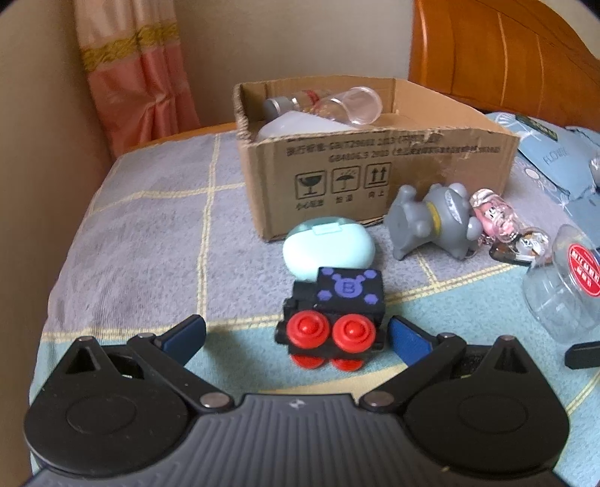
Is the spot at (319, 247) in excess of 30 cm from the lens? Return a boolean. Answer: false
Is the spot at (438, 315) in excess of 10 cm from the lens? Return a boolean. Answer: true
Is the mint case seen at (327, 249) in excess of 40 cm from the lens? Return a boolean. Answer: false
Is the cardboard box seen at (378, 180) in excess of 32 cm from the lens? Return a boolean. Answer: false
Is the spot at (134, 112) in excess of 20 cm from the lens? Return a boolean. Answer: true
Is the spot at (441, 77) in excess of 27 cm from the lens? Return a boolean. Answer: true
